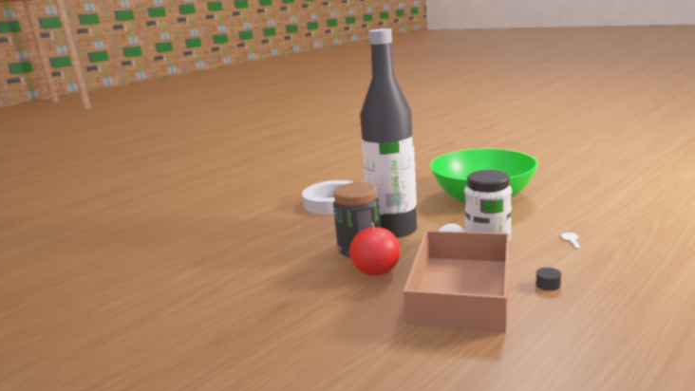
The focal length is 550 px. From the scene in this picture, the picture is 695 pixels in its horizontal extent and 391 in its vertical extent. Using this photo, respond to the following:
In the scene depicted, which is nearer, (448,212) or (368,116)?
(368,116)

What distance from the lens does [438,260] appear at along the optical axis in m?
0.753

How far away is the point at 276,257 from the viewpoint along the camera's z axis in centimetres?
81.5

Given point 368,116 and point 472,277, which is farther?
point 368,116

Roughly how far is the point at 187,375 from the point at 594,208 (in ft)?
2.162

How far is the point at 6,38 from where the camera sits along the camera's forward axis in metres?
2.483

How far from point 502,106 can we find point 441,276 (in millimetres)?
1032

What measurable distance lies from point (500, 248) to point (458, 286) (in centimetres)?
8.9

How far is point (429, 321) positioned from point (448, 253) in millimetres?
159

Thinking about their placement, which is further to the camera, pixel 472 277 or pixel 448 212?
pixel 448 212

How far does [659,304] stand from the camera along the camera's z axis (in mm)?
614

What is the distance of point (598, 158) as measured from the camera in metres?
1.107

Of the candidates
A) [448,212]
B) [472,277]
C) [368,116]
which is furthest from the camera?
[448,212]

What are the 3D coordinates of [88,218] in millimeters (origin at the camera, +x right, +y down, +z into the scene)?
(-486, 44, 1044)

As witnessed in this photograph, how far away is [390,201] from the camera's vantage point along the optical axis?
0.819m

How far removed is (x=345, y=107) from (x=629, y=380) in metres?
1.410

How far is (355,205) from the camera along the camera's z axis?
75.6 cm

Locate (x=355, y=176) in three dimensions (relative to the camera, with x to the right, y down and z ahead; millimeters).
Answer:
(17, -38, 1133)

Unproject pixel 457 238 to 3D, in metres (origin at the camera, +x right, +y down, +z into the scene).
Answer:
(0.147, 0.058, 0.740)

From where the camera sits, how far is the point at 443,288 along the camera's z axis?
68.4 cm

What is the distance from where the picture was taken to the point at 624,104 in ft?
4.943

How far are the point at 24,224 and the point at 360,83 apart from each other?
147.0 cm

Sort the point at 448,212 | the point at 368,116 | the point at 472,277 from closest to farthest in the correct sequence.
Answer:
1. the point at 472,277
2. the point at 368,116
3. the point at 448,212
